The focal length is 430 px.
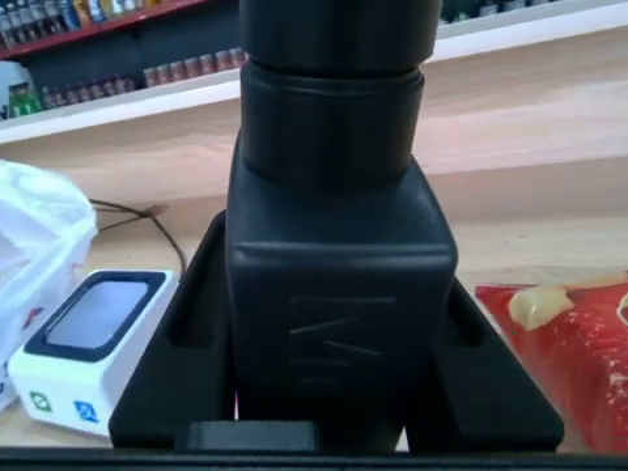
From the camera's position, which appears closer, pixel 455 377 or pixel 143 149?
pixel 455 377

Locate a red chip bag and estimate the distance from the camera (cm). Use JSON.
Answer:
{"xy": [609, 353], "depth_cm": 20.1}

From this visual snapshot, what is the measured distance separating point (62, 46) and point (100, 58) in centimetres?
20.5

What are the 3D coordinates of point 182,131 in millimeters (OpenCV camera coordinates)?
(-195, -153, 614)

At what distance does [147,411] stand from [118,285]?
306 millimetres

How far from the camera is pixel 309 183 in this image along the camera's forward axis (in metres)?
0.073

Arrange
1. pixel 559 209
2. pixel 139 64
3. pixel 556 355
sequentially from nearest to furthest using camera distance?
pixel 556 355 < pixel 559 209 < pixel 139 64

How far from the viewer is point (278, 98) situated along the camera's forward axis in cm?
6.7

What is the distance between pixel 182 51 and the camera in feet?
6.209

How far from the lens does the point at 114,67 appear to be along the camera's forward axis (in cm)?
199.6

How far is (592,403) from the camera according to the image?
201 mm

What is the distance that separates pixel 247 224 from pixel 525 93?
50.7 cm

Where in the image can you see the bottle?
(226, 60)

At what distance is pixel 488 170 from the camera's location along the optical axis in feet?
1.770

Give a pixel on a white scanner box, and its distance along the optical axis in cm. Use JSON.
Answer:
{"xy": [92, 347], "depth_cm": 28.1}

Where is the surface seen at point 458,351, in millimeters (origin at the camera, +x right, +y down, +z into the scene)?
(27, 22, 82)

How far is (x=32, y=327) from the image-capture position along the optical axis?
0.327 metres

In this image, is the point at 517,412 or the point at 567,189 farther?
the point at 567,189

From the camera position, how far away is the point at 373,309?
0.223ft
